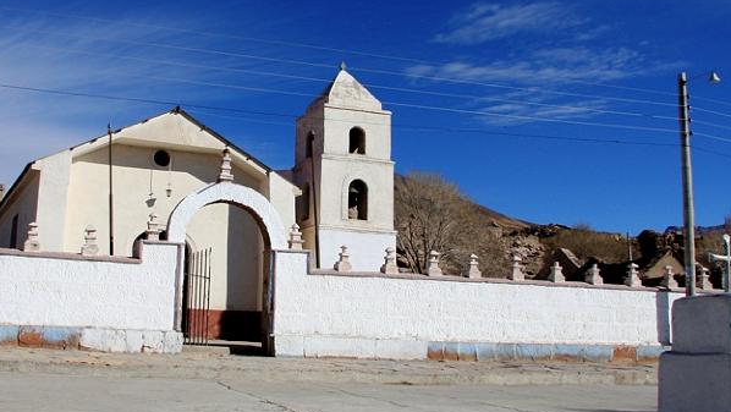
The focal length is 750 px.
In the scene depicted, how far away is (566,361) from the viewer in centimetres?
1903

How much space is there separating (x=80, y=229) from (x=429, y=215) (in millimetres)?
27913

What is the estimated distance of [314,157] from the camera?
26.2 metres

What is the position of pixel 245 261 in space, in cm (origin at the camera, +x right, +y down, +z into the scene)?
(-362, 165, 2229)

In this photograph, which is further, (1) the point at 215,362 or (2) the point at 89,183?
(2) the point at 89,183

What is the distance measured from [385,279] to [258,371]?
5212 mm

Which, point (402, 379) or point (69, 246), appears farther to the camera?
point (69, 246)

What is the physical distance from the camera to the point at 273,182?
22605 mm

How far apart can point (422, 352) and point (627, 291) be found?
6.42m

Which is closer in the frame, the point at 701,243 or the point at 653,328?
the point at 653,328

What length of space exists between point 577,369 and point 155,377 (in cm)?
967

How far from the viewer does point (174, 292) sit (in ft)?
51.9

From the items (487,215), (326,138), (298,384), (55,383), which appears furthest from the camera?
(487,215)

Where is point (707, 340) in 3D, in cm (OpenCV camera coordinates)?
(189, 75, 438)

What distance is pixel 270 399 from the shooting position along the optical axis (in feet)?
30.5

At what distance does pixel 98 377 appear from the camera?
11.4 metres

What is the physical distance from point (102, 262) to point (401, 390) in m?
7.28

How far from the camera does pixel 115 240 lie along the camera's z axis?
21304mm

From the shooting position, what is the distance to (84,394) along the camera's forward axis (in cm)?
866

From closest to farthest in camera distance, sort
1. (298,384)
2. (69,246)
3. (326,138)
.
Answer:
(298,384)
(69,246)
(326,138)

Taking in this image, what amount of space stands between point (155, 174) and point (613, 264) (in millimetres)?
24331

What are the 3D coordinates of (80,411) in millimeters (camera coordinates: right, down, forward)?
(-2794, 2013, 7044)

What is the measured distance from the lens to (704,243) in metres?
47.8
